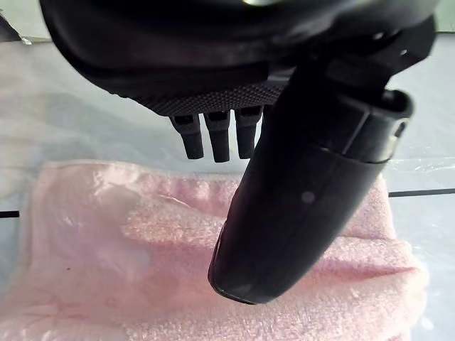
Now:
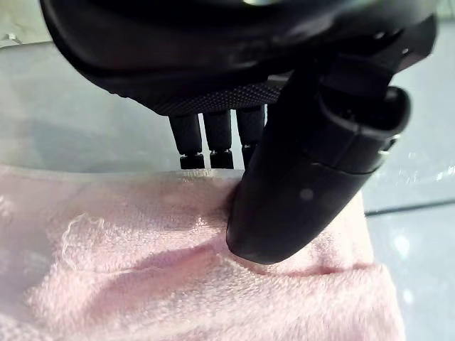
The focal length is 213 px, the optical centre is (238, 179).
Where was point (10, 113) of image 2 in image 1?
[74, 96]
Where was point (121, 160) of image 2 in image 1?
[165, 141]
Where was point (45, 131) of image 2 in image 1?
[103, 113]
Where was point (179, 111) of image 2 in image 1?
on the gripper
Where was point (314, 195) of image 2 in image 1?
on the gripper
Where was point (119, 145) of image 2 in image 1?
[164, 129]
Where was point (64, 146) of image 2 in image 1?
[118, 126]
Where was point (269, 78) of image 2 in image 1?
on the gripper
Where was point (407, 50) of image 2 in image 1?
on the gripper
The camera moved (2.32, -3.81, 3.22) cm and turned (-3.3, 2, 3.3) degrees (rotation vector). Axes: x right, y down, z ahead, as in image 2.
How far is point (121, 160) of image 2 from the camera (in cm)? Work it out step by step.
In image 1: (165, 141)
Lens distortion: small
Corrected for the turn = (165, 141) rotated by (3.3, -2, -3.3) degrees = (153, 132)
Parallax in x = 153 − 121 = 32 px
Pixels from centre = 153 − 238 = -85 px
Depth = (focal length × move right − pixels from centre × move ahead) / parallax = (213 × 2.32 − (-85) × 3.22) / 32 = (494.16 − (-273.7)) / 32 = 767.86 / 32 = 24.0 cm
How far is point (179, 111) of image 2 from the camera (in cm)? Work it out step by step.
In image 1: it moves with the camera, so can't triangulate
Depth by eye ≈ 8.3 cm
